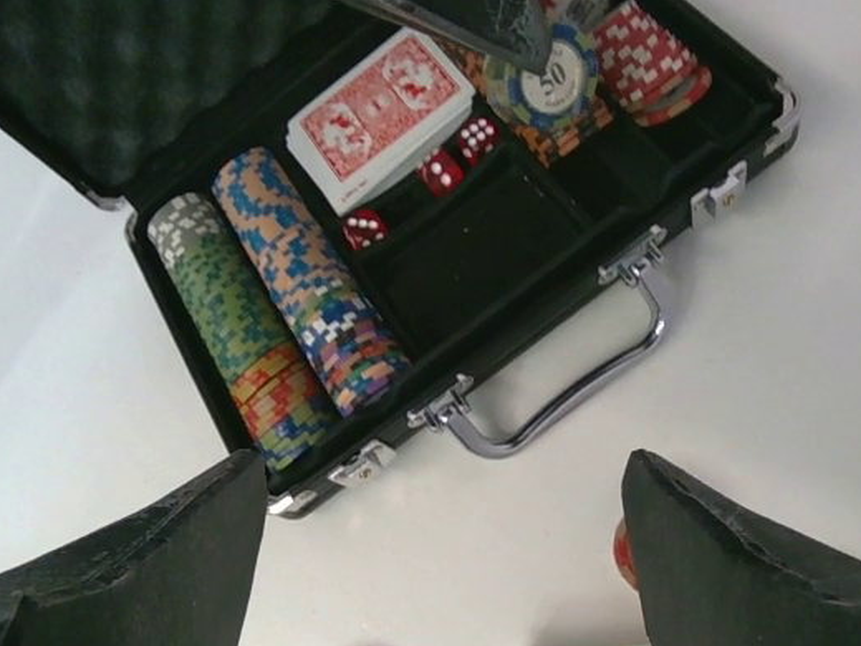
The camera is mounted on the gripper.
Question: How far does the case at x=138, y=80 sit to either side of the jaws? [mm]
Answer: 164mm left

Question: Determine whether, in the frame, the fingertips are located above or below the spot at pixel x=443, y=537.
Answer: Above

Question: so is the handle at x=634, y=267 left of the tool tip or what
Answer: No

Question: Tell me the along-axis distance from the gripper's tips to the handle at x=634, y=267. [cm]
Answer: 14.7cm

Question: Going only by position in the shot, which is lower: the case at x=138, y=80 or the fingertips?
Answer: The fingertips

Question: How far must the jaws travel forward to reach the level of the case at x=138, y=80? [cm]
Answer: 27.9cm

